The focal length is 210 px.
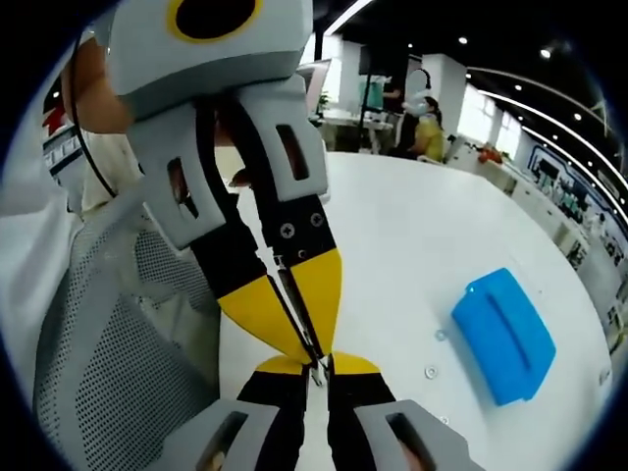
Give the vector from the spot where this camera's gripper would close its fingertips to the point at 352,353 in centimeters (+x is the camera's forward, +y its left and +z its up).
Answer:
(6.0, -3.1, -4.1)

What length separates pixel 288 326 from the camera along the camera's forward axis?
76 mm

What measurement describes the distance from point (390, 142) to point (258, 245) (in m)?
2.226

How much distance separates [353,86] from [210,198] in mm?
4977

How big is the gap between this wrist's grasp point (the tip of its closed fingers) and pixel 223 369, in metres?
0.113

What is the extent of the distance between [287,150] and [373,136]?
2299mm

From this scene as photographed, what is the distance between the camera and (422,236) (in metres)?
0.336

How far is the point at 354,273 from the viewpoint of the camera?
10.42 inches

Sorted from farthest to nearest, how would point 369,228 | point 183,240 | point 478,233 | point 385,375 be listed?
1. point 478,233
2. point 369,228
3. point 385,375
4. point 183,240

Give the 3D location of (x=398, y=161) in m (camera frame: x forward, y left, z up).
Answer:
(0.681, -0.306, 0.332)

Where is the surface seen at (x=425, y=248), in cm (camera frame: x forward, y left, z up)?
(31.2, -18.0, 0.3)

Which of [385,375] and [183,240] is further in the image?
[385,375]

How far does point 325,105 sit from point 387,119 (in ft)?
3.930

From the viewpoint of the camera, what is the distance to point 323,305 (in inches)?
3.20

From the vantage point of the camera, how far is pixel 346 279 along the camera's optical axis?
0.256 meters

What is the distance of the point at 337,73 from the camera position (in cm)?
318.1

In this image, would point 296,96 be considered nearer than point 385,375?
Yes

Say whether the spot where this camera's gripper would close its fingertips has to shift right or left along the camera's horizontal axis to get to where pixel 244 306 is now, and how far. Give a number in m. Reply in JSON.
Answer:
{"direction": "left", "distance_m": 0.030}

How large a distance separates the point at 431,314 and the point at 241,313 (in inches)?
9.18

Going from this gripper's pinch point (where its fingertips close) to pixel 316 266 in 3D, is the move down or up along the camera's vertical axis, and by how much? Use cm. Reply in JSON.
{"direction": "up", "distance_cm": 5.6}

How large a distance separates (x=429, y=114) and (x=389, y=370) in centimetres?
205.9

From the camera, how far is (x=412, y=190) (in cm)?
48.5

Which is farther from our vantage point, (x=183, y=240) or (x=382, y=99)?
(x=382, y=99)

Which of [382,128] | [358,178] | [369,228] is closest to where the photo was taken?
[369,228]

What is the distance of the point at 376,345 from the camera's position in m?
0.192

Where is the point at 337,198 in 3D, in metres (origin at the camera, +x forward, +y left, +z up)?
(0.407, -0.040, 0.104)

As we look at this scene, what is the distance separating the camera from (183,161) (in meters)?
0.059
